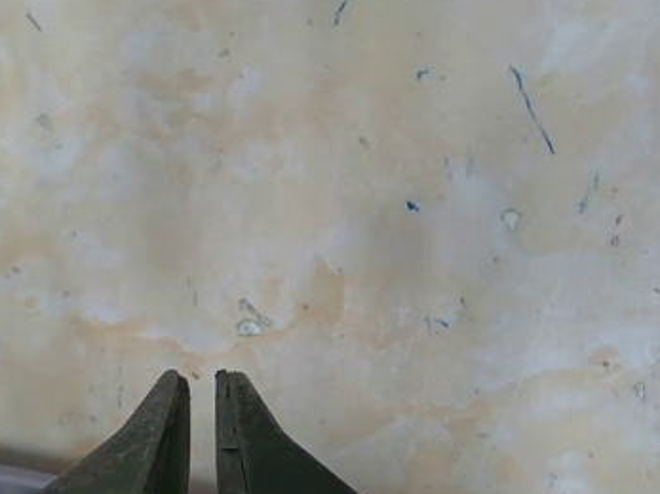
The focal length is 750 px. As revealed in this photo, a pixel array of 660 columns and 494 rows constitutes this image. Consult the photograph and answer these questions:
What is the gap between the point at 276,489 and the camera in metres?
0.09

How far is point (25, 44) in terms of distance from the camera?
232 mm

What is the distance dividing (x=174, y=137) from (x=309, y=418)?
9.7 centimetres

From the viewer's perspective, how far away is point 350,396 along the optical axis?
9.01 inches

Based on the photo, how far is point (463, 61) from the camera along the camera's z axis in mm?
201

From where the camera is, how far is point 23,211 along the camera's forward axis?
0.25 m

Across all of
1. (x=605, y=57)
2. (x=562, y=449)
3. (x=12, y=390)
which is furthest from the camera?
(x=12, y=390)

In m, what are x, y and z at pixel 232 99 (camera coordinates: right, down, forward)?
(-0.029, -0.043, 0.218)

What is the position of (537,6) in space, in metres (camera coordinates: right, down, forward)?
(0.050, -0.059, 0.194)

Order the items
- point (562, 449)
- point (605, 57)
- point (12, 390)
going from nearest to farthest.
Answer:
point (605, 57) → point (562, 449) → point (12, 390)

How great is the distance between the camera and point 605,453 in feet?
0.70

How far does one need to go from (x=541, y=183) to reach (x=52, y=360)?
17.2cm

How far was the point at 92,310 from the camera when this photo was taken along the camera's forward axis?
9.74 inches

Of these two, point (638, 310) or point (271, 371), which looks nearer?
point (638, 310)

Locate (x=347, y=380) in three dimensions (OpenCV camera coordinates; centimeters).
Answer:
(0.5, 4.1, 22.8)

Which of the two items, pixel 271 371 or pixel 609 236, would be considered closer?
pixel 609 236

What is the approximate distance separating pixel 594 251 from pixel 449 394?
0.183 feet

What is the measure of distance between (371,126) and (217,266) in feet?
0.21

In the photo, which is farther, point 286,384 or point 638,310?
point 286,384

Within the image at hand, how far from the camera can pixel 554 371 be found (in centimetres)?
21.2

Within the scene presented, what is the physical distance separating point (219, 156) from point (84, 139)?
1.87 inches

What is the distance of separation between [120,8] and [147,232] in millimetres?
69

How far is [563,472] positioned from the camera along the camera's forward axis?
21.7 cm
